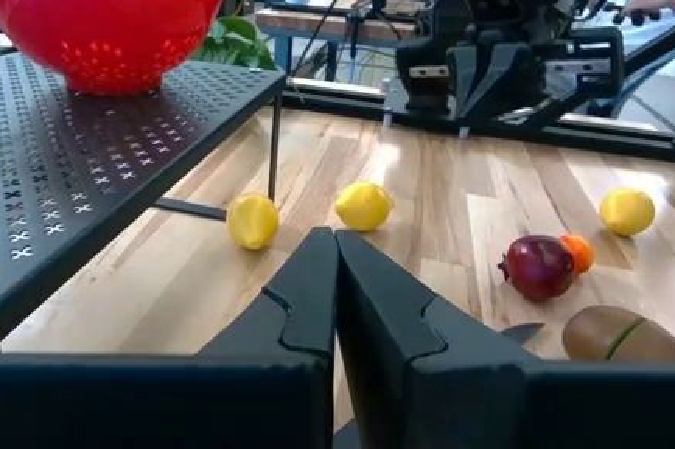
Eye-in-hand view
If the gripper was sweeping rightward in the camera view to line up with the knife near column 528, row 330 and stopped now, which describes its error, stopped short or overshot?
stopped short
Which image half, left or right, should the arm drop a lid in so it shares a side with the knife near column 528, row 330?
right
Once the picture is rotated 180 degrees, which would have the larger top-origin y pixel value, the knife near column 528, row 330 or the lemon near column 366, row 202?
the lemon
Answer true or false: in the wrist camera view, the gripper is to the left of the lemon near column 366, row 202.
true
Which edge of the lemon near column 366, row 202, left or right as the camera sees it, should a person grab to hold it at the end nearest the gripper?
left
